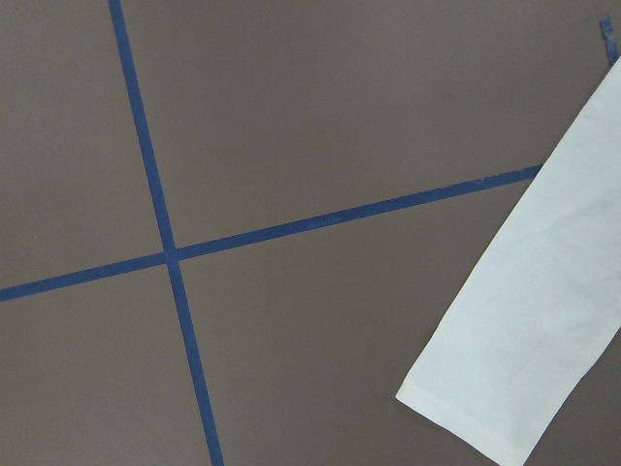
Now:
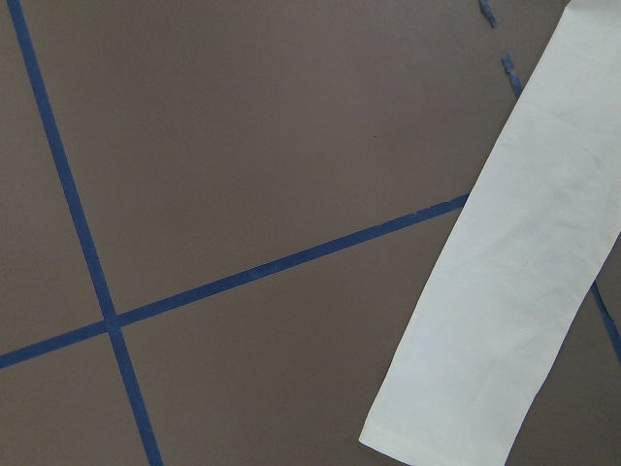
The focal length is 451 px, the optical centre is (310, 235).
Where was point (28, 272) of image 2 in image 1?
[96, 198]
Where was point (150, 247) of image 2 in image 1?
[213, 186]
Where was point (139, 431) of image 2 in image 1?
[188, 359]
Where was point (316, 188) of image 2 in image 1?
[383, 144]
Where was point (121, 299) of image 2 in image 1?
[182, 233]
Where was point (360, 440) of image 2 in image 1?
[397, 397]
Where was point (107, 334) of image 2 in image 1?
[165, 266]
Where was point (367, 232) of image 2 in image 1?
[429, 194]
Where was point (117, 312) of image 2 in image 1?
[177, 245]
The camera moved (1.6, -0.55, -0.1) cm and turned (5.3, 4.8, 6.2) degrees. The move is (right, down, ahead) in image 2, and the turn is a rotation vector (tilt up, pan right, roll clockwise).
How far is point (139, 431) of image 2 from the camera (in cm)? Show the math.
Match in image 1: (188, 359)
Lens distortion: small
Without the rotation = (188, 359) rotated by (-5.3, -4.8, -6.2) degrees = (159, 425)
Parallax in x = 159 - 139 = 20 px
Pixels from centre = 159 - 310 = -151 px
Depth = (focal length * move right - pixels from centre * move ahead) / parallax = (451 * 1.6 - (-151) * (-0.1)) / 20 = (721.6 - 15.1) / 20 = 706.5 / 20 = 35.3 cm
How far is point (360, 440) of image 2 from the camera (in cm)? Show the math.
Match in image 1: (397, 397)
Lens distortion: small
Without the rotation = (397, 397) rotated by (-5.3, -4.8, -6.2) degrees = (380, 434)
Parallax in x = 380 - 360 = 20 px
Pixels from centre = 380 - 310 = 70 px
Depth = (focal length * move right - pixels from centre * move ahead) / parallax = (451 * 1.6 - 70 * (-0.1)) / 20 = (721.6 - (-7)) / 20 = 728.6 / 20 = 36.4 cm
